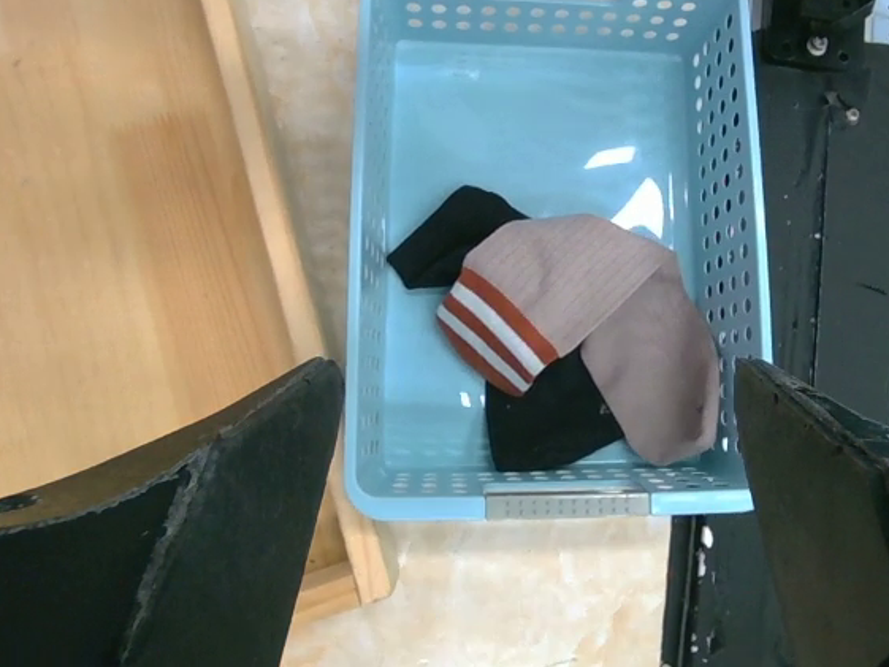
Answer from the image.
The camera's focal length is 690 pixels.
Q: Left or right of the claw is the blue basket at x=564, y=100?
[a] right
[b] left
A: [a] right
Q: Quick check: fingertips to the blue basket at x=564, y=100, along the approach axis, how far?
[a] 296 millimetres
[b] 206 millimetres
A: [a] 296 millimetres
